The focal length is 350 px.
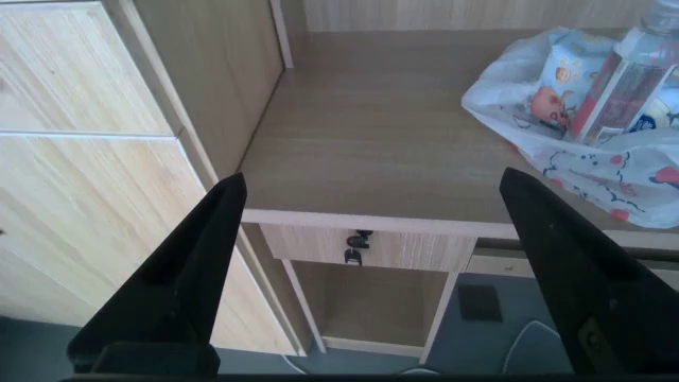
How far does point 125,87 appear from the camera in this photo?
0.305m

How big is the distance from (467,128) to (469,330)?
66.2cm

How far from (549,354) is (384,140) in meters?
0.792

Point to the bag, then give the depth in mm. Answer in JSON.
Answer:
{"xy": [594, 158], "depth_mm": 347}

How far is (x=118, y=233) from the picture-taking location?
49.8 centimetres

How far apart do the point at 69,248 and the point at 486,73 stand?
26.56 inches

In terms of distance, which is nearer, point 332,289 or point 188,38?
point 188,38

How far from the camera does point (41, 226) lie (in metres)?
0.507

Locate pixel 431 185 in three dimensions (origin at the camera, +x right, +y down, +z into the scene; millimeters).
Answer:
(109, -17, 424)

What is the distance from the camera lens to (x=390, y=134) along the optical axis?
0.482 metres

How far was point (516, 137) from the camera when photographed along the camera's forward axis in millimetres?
395

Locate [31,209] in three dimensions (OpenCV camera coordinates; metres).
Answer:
(-0.431, 0.014, 0.475)

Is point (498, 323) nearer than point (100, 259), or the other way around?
point (100, 259)

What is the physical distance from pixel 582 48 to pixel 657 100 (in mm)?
95

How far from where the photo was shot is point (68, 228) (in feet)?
1.652

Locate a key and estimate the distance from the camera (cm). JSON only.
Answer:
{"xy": [358, 243], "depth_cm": 43.6}

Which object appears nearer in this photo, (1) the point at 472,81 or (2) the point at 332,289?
(1) the point at 472,81

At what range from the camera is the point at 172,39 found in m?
0.310

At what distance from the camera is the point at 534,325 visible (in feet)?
3.062
